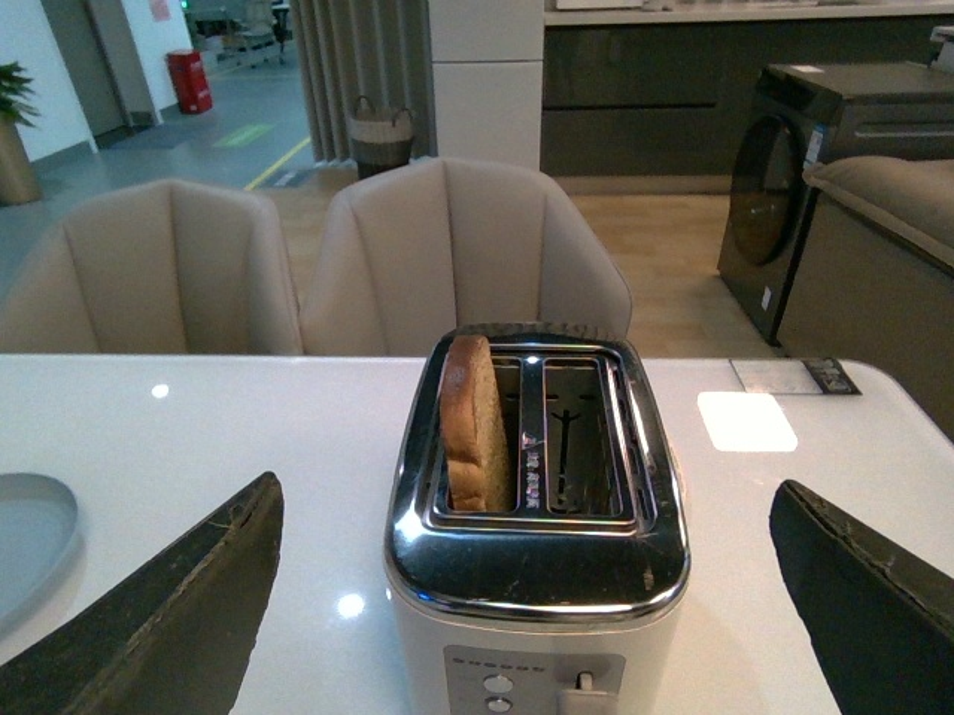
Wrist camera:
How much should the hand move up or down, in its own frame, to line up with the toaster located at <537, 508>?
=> 145 mm down
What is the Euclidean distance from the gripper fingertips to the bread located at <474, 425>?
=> 210 mm
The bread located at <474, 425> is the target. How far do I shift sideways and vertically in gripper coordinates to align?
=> 10 mm left; 113 mm down
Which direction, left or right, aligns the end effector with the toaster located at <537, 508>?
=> right
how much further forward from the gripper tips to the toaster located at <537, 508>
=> 149 mm
